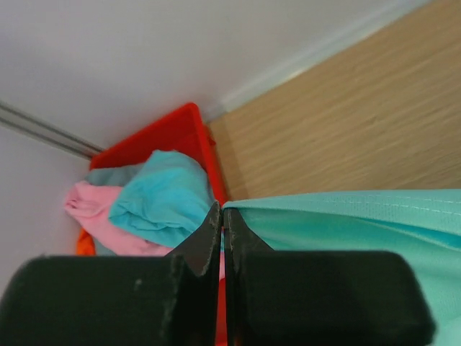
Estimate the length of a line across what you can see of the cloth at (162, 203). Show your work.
Actual span ≈ 17.9 cm
Edge pixels: (141, 237), (192, 159)
Span in pixels = √((192 − 141)² + (237 − 159)²) = 93 px
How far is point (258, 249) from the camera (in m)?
0.086
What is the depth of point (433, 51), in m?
0.467
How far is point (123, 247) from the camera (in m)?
0.476
